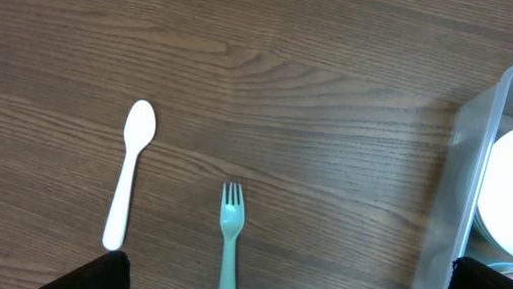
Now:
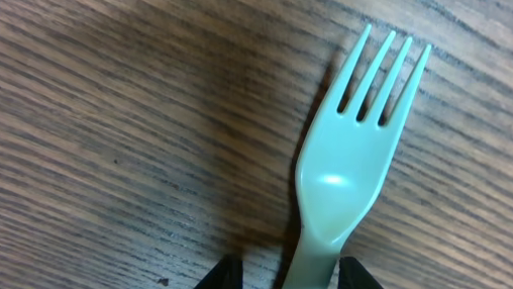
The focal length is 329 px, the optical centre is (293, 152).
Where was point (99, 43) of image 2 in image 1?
[179, 194]
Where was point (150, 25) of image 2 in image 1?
[192, 188]
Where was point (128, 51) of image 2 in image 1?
[186, 195]
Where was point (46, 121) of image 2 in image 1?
[165, 217]
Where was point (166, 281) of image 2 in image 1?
[199, 262]
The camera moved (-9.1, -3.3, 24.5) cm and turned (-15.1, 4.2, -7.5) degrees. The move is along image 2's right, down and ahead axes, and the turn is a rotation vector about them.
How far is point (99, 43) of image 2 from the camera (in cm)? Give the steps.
Match in image 1: (179, 194)
Lens distortion: small
Corrected for the turn = (179, 194) rotated by (15.1, -4.2, 7.5) degrees = (151, 89)
Shift in x = 151 - 99 = 52 px
Pixels from centre = 151 - 293 = -142 px
Depth = (focal length * move right - pixels from centre * move ahead) / shift = (329 * (-9.1) - (-142) * 24.5) / 52 = (-2993.9 - (-3479)) / 52 = 485.1 / 52 = 9.3 cm
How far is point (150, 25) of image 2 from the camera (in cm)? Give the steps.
Match in image 1: (192, 188)
Lens distortion: small
Corrected for the turn = (192, 188) rotated by (15.1, -4.2, 7.5) degrees = (165, 85)
Shift in y = 85 - 25 = 60 px
Pixels from centre = 85 - 152 = -67 px
Depth = (focal length * move down - pixels from centre * move ahead) / shift = (329 * (-3.3) - (-67) * 24.5) / 60 = (-1085.7 - (-1641.5)) / 60 = 555.8 / 60 = 9.3 cm
